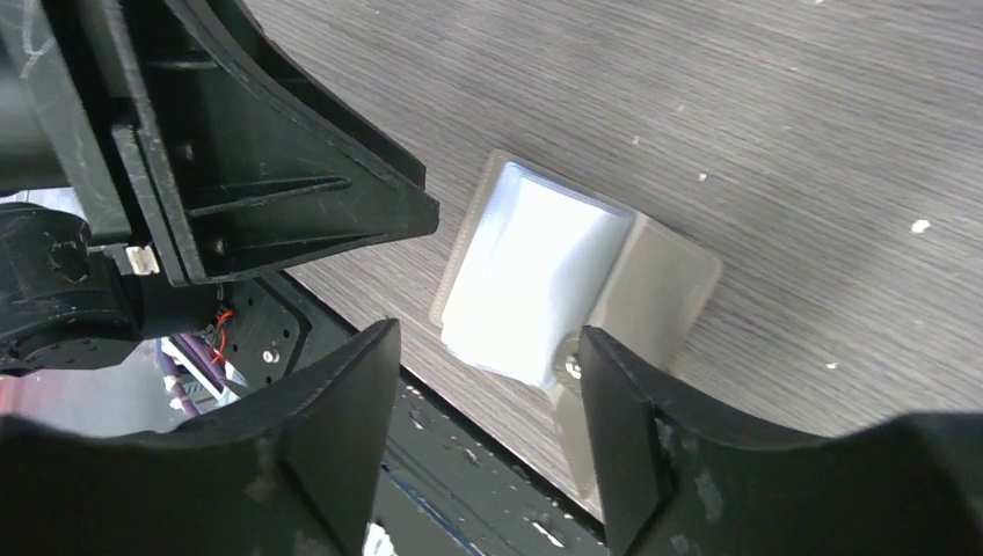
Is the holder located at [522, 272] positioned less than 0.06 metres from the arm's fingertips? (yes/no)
no

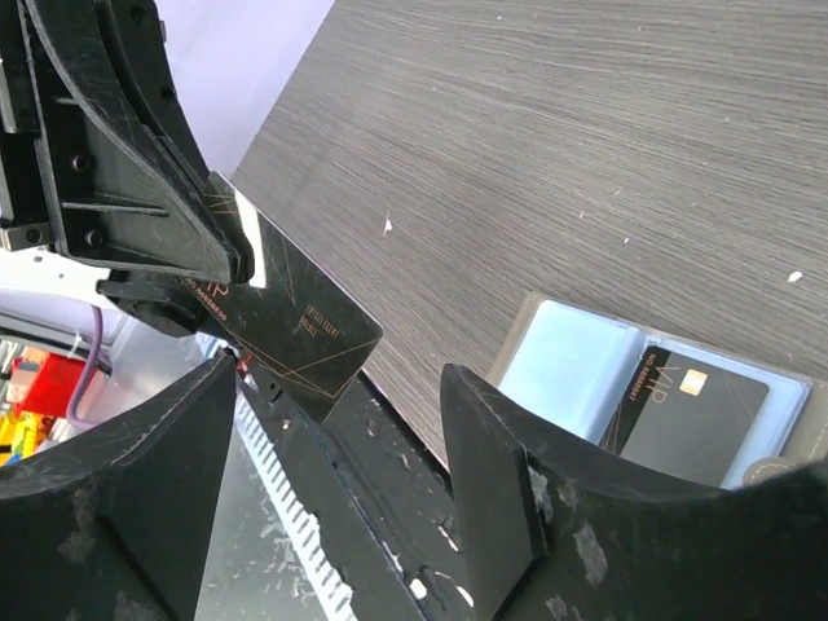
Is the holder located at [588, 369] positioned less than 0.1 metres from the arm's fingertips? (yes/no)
no

